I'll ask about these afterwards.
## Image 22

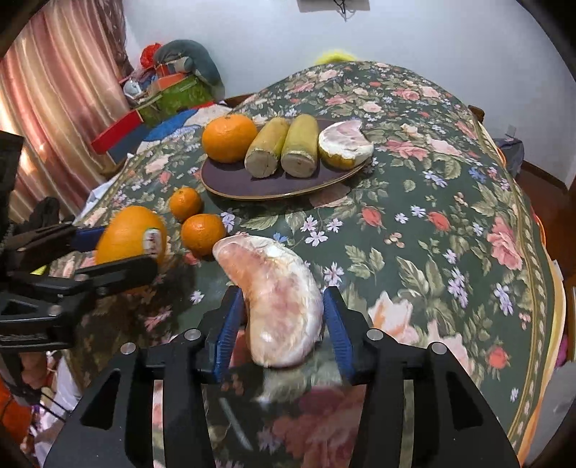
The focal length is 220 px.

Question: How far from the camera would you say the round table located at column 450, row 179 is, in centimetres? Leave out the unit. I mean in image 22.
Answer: 18.1

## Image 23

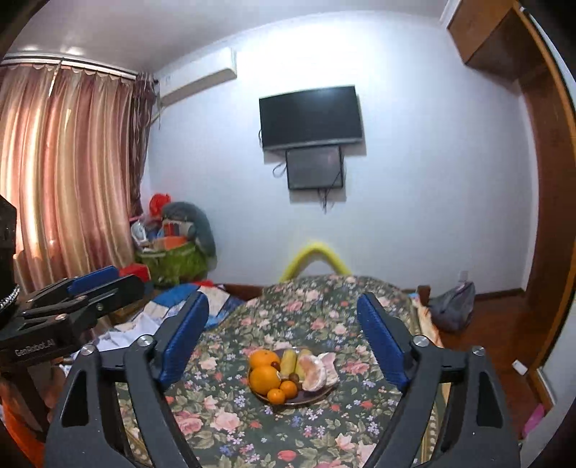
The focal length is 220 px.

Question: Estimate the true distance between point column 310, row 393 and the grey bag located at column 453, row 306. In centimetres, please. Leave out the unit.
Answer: 130.6

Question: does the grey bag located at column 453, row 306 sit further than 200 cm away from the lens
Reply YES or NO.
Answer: NO

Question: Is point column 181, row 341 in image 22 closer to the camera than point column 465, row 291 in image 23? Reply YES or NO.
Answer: YES

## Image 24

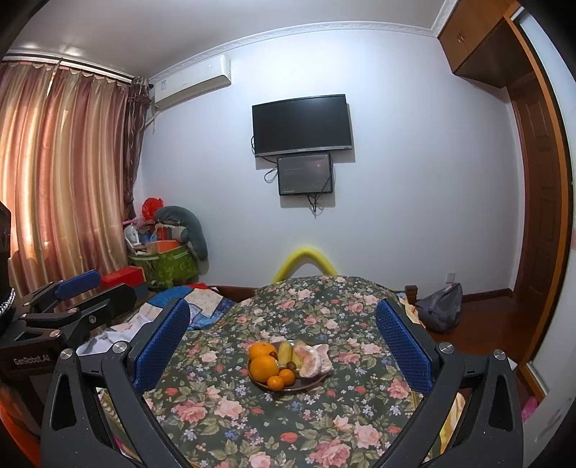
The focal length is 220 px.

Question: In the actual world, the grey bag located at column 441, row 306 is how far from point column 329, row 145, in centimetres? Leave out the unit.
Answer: 137.7

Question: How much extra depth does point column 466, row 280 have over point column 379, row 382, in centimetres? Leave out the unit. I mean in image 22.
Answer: 6.8

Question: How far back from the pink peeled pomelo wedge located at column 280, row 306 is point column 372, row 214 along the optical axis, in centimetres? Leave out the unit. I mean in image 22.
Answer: 5.9

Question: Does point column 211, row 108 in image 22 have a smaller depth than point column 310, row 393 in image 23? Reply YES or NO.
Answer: NO

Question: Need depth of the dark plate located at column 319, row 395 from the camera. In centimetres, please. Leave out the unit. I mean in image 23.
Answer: 34.4

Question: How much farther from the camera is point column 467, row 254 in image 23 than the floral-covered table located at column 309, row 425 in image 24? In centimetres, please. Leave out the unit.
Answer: 101.8

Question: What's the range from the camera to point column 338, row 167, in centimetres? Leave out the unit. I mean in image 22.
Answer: 19.4

